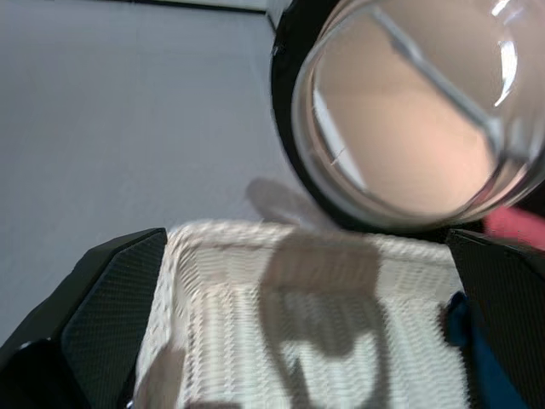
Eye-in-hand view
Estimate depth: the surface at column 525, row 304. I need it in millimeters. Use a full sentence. From where the picture was taken, the surface at column 525, row 304 is about 75 mm away.
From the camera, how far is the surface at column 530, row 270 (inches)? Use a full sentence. The surface at column 530, row 270 has a depth from the camera of 2.9 in.
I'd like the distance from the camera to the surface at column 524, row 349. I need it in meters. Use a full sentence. In camera coordinates, the surface at column 524, row 349 has a depth of 0.076 m.
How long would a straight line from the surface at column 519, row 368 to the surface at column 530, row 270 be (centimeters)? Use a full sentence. In the real scene, the surface at column 519, row 368 and the surface at column 530, row 270 are separated by 2.5 cm, point to point.
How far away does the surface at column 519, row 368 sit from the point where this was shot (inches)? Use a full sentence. Seen from the camera, the surface at column 519, row 368 lies at a depth of 3.1 in.
